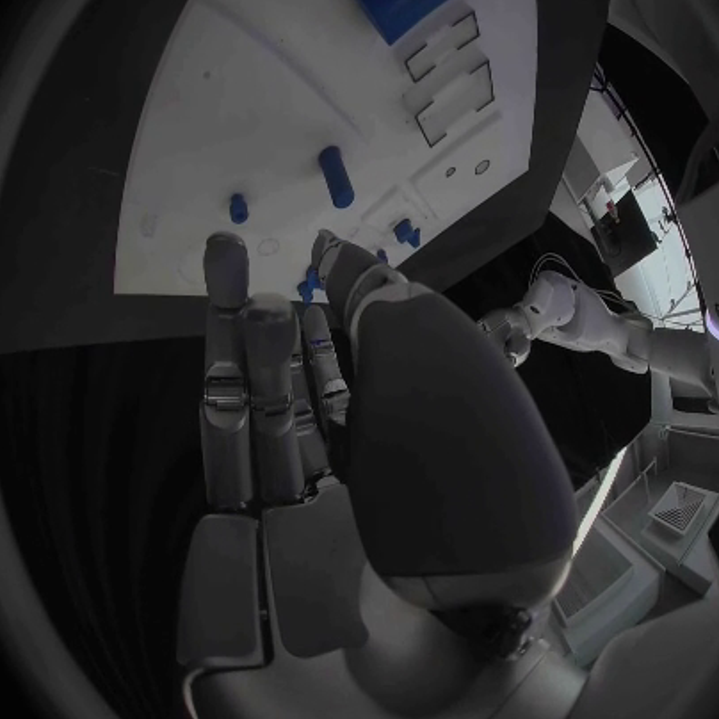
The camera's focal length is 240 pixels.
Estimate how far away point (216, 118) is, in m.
0.088
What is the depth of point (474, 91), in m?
0.140
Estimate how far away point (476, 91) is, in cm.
13.9
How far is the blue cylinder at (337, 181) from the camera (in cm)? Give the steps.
Actual size ≈ 4.0 cm
Endpoints: (326, 147), (346, 207)
Size in pixels = √((346 − 326)² + (207 − 147)²) = 63 px
Depth = focal length × actual size / size in pixels = 240 × 4.0 / 63 = 15.2 cm
